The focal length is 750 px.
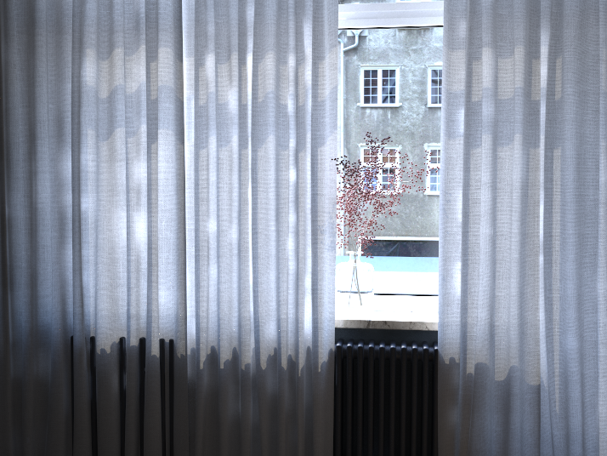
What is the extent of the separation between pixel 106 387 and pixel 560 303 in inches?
77.8

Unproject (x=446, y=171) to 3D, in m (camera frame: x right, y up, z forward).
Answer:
(0.59, 0.23, 3.11)

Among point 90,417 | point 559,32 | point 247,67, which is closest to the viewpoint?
point 559,32

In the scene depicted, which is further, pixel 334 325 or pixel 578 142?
pixel 334 325

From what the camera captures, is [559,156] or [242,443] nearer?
[559,156]

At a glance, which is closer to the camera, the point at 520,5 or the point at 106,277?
the point at 520,5

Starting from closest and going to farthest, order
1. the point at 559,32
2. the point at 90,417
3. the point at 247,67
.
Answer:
the point at 559,32 → the point at 247,67 → the point at 90,417

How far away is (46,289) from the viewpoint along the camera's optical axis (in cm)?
340

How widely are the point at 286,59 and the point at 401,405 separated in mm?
1534

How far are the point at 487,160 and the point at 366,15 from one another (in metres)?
0.92

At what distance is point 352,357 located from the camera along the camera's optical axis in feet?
10.6

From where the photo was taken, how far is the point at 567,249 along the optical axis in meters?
3.07

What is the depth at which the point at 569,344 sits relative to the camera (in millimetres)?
3090

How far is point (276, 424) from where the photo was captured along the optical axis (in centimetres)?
328

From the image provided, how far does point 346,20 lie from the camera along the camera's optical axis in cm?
349

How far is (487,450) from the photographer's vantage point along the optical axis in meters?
3.16

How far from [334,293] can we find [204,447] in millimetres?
896

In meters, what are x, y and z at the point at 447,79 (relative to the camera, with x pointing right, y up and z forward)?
(0.59, 0.61, 3.10)

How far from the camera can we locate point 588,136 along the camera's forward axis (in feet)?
9.83

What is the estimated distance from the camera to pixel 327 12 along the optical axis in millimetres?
3135

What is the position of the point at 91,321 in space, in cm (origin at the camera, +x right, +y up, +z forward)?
(-96, -42, 338)

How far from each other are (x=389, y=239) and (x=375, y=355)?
58 centimetres

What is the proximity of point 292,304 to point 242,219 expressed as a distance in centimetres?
42
